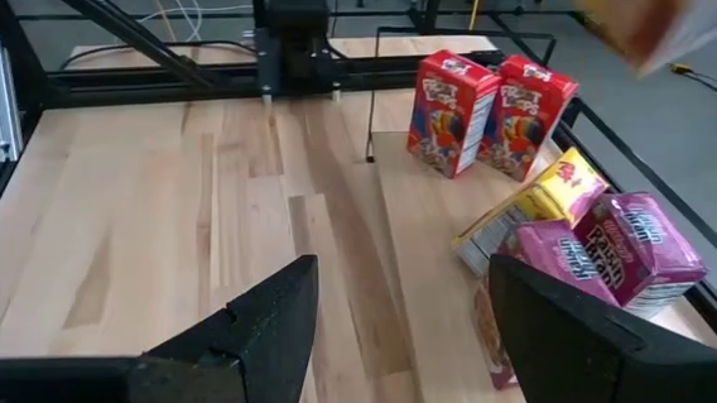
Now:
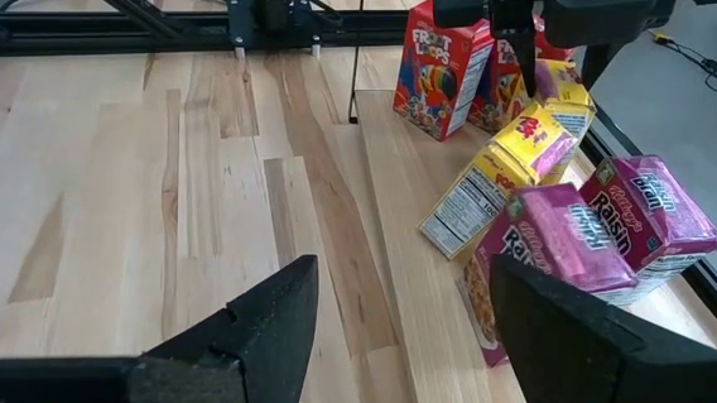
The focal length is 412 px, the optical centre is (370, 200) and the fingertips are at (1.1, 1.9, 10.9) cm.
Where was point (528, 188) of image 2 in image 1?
[524, 224]
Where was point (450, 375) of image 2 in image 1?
[459, 394]
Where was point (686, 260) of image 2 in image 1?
[676, 289]
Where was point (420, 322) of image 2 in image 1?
[432, 347]
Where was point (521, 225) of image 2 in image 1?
[517, 256]
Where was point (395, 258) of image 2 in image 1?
[409, 287]
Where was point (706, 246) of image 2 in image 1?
[693, 276]
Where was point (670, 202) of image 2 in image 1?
[658, 235]
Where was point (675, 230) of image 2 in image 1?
[662, 261]
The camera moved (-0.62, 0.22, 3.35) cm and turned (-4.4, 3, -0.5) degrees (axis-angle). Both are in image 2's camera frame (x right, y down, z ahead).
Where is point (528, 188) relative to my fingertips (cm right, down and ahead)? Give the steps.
In image 1: (524, 224)
Lens distortion: small
Corrected for the turn = (524, 224) rotated by (4.4, -3, 0.5) degrees = (500, 193)
Parallax in x = 500 - 528 = -28 px
Pixels from centre = 500 - 370 = 130 px
Depth = (focal length × move right - pixels from centre × move ahead) / parallax = (412 × (-0.62) - 130 × 3.35) / (-28) = (-255.44 - 435.5) / (-28) = -690.94 / (-28) = 24.7 cm
Right of the camera = (x - centre x) × depth / focal length = (528 - 370) × 24.7 / 412 = 9.5 cm
Down from the camera = (y - centre y) × depth / focal length = (188 - 200) × 24.7 / 412 = -0.7 cm
From the fingertips = (right, down, depth) - fingertips = (9.5, -0.7, 24.7) - (1.1, 1.9, 10.9) = (8.4, -2.6, 13.8) cm
Would closing now pinch that exact spot? no
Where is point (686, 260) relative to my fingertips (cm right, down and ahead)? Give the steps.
In image 1: (676, 289)
Lens distortion: small
Corrected for the turn = (676, 289) rotated by (4.4, -3, 0.5) degrees = (639, 256)
Parallax in x = 639 - 686 = -47 px
Pixels from centre = 639 - 370 = 269 px
Depth = (focal length × move right - pixels from centre × move ahead) / parallax = (412 × (-0.62) - 269 × 3.35) / (-47) = (-255.44 - 901.15) / (-47) = -1156.59 / (-47) = 24.6 cm
Right of the camera ≈ 19.1 cm
Down from the camera ≈ 3.6 cm
From the fingertips = (right, down, depth) - fingertips = (19.1, 3.6, 24.6) - (1.1, 1.9, 10.9) = (18.0, 1.7, 13.7) cm
Would closing now pinch that exact spot? no
